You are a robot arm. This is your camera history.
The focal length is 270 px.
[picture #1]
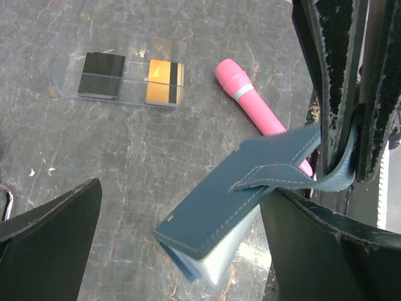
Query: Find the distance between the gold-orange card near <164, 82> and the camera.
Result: ~17.8 inches.
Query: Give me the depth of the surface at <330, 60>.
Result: ~3.3 inches.
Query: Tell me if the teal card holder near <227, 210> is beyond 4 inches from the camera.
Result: Yes.
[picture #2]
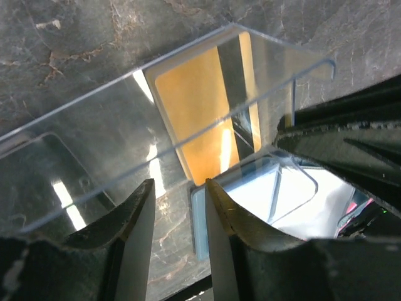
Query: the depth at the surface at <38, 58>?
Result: ~4.3 inches.
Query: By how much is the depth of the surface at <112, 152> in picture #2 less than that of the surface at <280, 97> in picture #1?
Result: 14.1 inches.
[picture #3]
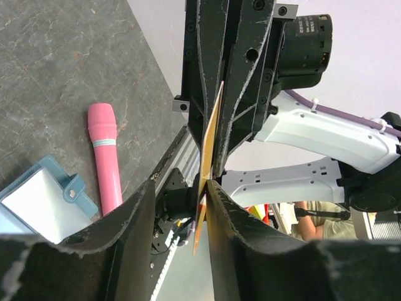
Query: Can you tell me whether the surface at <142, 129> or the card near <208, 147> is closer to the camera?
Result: The card near <208, 147>.
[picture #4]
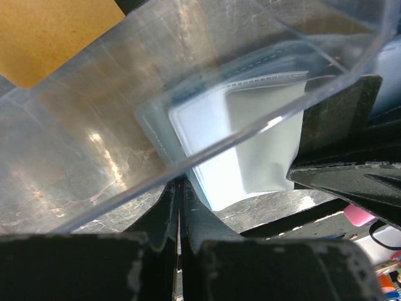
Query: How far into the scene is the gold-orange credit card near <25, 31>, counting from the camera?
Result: ~2.5 inches.
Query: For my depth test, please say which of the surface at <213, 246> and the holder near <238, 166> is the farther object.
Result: The holder near <238, 166>.
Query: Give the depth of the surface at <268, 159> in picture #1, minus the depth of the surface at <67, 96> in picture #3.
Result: -10.7 inches.
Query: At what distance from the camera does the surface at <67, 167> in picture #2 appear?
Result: ~5.7 inches.
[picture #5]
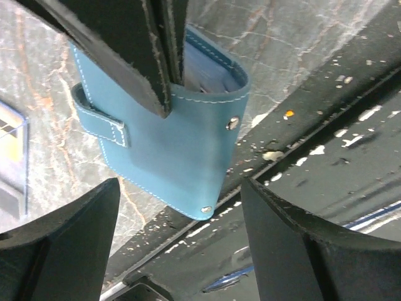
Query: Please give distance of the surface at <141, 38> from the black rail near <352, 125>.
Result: ~5.1 inches.
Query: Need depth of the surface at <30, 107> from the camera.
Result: ~9.0 inches.
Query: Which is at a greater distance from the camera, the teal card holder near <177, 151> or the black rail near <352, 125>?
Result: The black rail.
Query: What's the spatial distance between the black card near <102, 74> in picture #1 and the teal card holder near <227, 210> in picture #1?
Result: ~15.1 inches.
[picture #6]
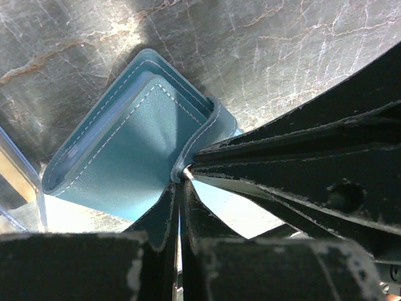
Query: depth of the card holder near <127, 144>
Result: ~4.7 inches.
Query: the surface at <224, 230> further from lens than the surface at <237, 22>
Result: No.
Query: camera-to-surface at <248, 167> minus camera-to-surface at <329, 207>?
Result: ~1.2 inches.
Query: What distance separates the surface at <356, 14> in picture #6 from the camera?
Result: ~6.2 inches.
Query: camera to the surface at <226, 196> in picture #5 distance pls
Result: ~8.9 inches.
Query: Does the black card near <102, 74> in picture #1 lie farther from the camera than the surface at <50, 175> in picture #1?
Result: Yes.
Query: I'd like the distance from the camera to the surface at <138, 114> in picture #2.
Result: ~5.9 inches.
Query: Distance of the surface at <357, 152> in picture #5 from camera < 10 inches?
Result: Yes.
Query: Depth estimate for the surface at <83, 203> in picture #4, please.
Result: ~5.4 inches.
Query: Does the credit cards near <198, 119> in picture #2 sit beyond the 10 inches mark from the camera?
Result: No.
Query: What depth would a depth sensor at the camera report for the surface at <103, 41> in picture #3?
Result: ~20.6 inches.
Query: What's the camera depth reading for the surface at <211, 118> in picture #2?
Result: ~6.9 inches.
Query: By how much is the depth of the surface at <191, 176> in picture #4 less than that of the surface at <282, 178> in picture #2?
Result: 3.7 inches.
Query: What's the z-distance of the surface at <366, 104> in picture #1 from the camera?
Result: ~3.4 inches.
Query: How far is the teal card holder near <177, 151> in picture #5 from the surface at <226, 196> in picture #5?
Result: ~4.6 inches.
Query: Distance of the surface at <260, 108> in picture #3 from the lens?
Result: ~8.6 inches.
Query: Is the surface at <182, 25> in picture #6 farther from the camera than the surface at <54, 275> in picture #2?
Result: Yes.
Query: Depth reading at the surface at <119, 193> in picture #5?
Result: ~5.7 inches.
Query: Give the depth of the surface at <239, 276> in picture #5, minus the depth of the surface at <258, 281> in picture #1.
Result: -4.1 inches.
